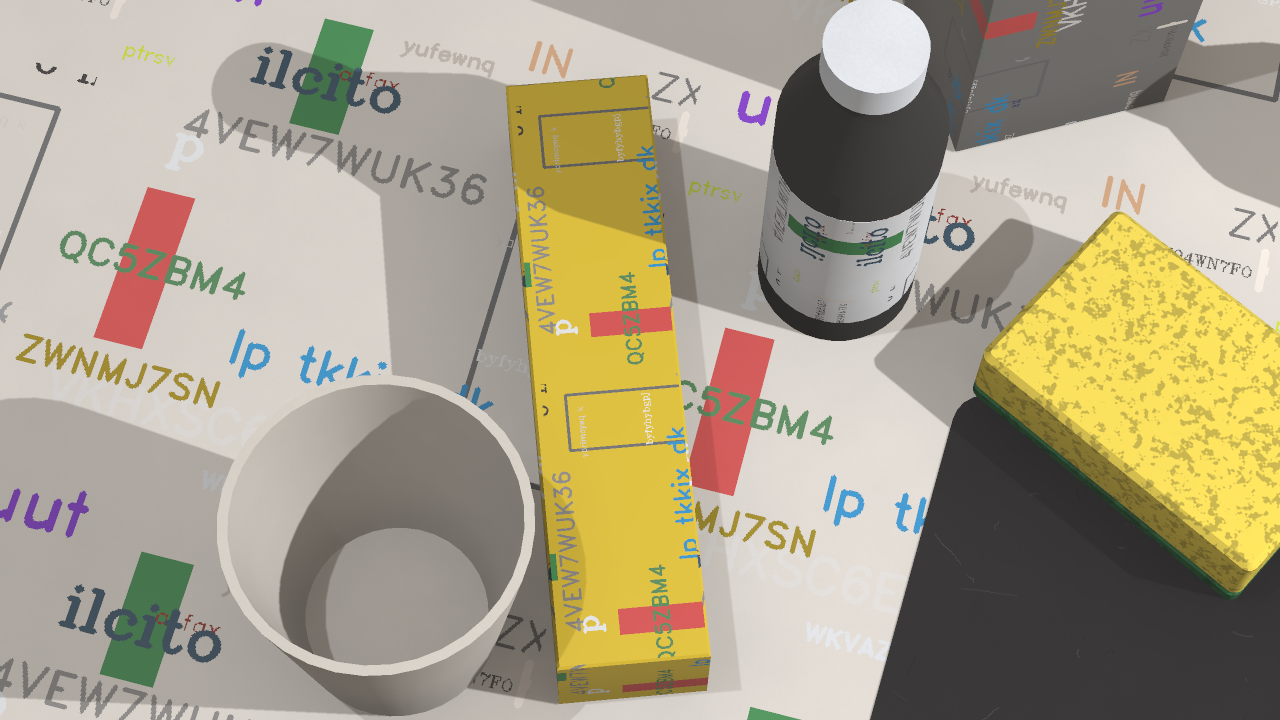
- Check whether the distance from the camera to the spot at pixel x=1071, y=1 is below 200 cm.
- yes
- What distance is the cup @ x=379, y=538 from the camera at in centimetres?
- 89.1 cm
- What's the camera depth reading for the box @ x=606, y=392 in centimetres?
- 87.3 cm
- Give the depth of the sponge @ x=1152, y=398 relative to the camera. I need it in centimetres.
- 88.2 cm
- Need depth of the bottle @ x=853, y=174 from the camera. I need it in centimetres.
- 81.8 cm
